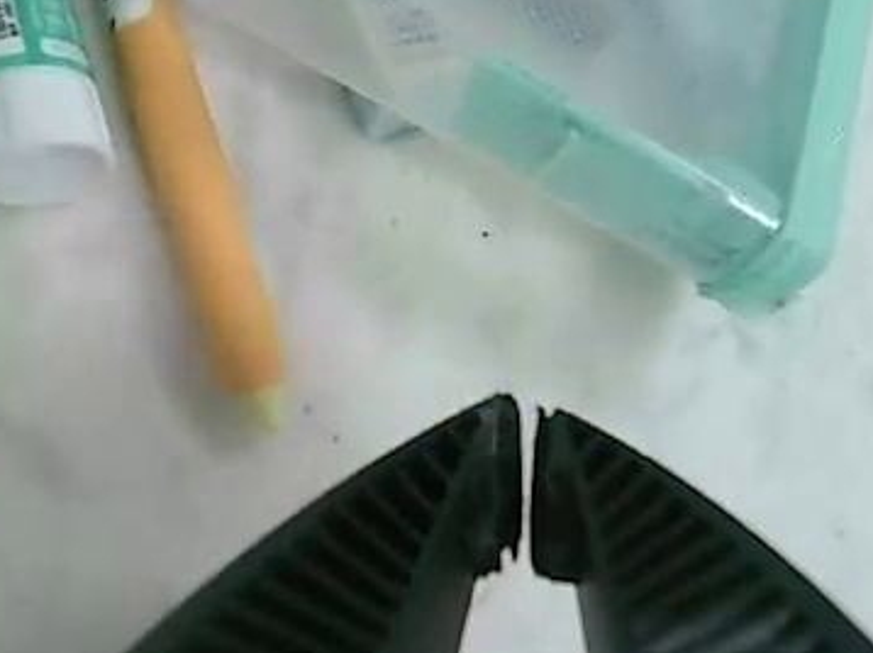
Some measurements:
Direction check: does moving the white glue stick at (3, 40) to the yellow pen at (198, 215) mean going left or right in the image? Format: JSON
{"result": "right"}
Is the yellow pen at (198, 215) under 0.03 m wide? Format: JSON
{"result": true}
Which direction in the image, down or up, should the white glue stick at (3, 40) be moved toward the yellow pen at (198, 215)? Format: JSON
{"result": "down"}
